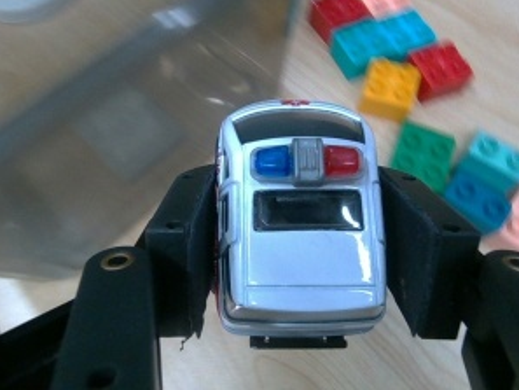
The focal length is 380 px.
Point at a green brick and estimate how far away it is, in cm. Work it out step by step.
Location: (425, 147)
Edges: (397, 147), (450, 165)
Span in the image = sqrt((450 - 397)^2 + (165 - 147)^2) = 56 px
True span ≈ 3.1 cm
Distance from the camera = focal length * true span / span in the image = 380 * 3.1 / 56 = 21.0 cm
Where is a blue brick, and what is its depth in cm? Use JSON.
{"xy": [479, 201], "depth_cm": 19.6}
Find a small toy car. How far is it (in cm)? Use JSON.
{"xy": [327, 189], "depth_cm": 8.4}
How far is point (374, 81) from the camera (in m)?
0.241
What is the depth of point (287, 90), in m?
0.265
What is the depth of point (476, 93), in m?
0.260
